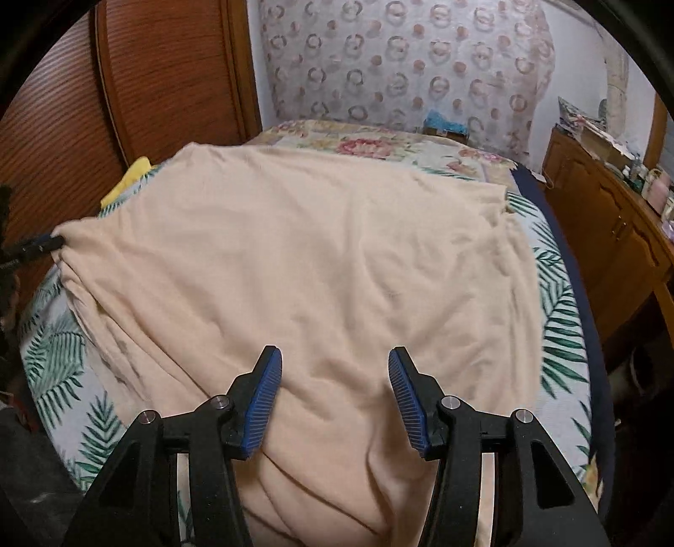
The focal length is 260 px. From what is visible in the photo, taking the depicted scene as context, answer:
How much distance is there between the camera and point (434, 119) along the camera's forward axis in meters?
1.56

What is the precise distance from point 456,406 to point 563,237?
1.03 metres

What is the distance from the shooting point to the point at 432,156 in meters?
1.04

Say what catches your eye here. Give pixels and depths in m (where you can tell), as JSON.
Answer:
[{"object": "cloth", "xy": [319, 261]}, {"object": "floral bedspread", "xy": [379, 142], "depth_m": 1.151}]

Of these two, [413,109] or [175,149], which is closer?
[175,149]

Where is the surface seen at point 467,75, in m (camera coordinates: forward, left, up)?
(1.243, -0.912, 1.480)

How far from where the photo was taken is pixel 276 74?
64.86 inches

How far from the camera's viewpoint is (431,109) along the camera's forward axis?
1.55 m

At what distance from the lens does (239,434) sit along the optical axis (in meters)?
0.07

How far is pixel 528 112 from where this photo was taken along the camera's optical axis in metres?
1.21

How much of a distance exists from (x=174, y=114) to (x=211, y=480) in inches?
46.71

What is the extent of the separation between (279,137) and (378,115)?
38.59 inches

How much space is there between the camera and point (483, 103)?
1342 millimetres

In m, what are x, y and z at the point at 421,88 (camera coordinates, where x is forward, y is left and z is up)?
(1.456, -0.612, 1.434)

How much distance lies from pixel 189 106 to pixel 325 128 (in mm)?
761

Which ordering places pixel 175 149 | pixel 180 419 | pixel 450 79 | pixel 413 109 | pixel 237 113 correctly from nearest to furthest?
pixel 180 419 < pixel 175 149 < pixel 237 113 < pixel 450 79 < pixel 413 109

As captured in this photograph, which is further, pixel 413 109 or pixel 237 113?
pixel 413 109

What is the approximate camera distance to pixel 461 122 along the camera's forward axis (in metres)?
1.52
